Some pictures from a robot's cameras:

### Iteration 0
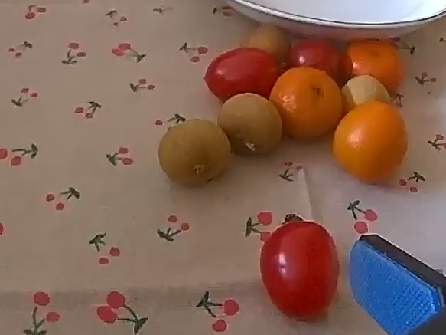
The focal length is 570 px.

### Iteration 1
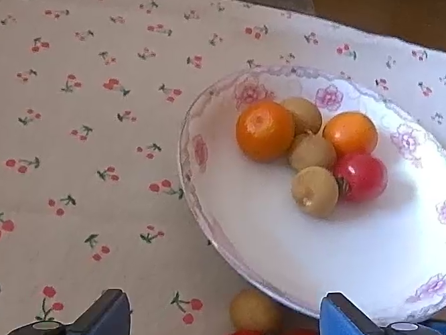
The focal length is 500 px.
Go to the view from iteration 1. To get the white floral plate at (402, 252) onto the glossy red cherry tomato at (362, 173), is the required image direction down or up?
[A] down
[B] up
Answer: B
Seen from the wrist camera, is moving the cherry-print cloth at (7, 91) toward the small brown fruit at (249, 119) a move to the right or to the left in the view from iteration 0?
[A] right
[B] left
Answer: A
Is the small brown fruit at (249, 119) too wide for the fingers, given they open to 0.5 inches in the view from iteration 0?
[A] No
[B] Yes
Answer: B
